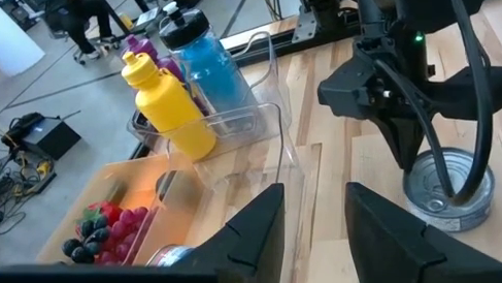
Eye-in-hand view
1. To crop this photo so the dark round fruit near [71, 243] stays in but the tin can near [172, 252] is cut off, which side should I trim from, left or right?
Right
2. Along the image's horizontal, which way should someone push the tin can near [172, 252] to move it toward the dark round fruit near [71, 243], right or left?
Left
